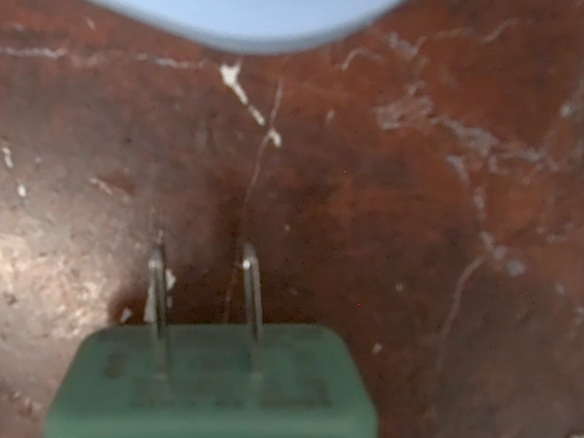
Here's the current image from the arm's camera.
Taking depth into account, the surface at (183, 378) and the surface at (386, 238) are 1.5 in apart.
The vector from the surface at (213, 375) to the surface at (30, 19) has a length of 2.2 in.
The distance of the surface at (282, 324) from the surface at (230, 318) is about 0.4 in.
The camera's distance to the surface at (230, 318) comes out to 3.5 in.
From the lens, the surface at (113, 266) is about 3.4 in away.
